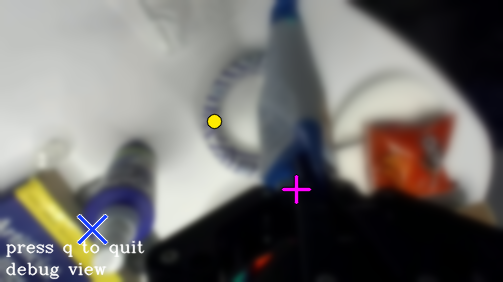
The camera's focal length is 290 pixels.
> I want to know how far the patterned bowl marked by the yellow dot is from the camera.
About 0.331 m.
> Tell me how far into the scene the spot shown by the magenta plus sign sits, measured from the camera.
0.123 m from the camera.
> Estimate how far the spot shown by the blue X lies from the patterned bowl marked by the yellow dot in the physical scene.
0.164 m
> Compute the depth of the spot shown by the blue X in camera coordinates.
Maybe 0.215 m.
